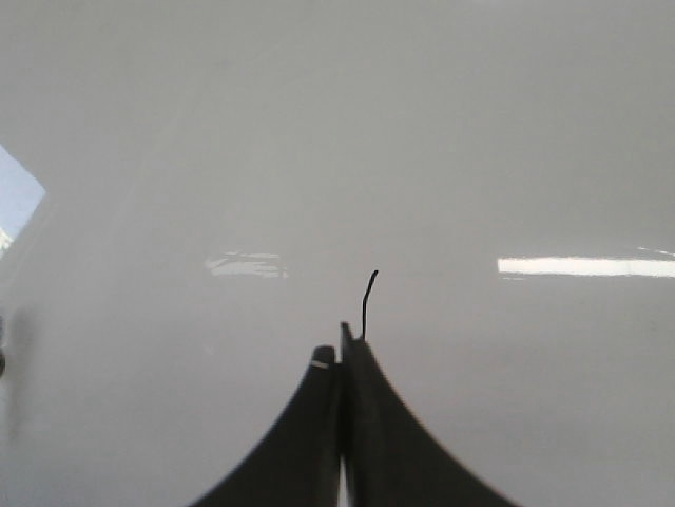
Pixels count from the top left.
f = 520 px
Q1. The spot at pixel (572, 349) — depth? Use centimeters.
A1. It's 36.6 cm away.

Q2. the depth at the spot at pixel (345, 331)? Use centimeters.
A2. The depth is 41.7 cm.

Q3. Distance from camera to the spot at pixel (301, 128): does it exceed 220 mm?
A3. yes

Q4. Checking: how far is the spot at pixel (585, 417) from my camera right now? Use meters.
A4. I'd estimate 0.358 m.

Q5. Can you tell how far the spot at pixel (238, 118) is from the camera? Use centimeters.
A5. Close to 50.1 cm.

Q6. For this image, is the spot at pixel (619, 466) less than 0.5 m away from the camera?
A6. yes

